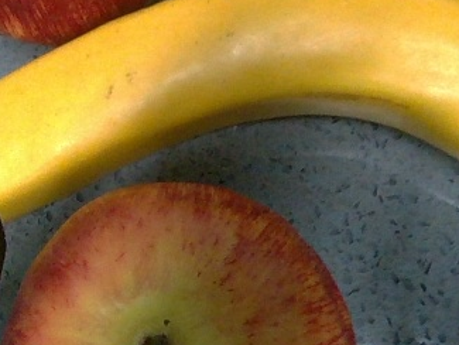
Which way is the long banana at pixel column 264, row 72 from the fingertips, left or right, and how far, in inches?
right: 0.5 inches
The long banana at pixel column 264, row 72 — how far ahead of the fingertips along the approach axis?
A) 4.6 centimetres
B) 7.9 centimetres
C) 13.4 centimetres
A
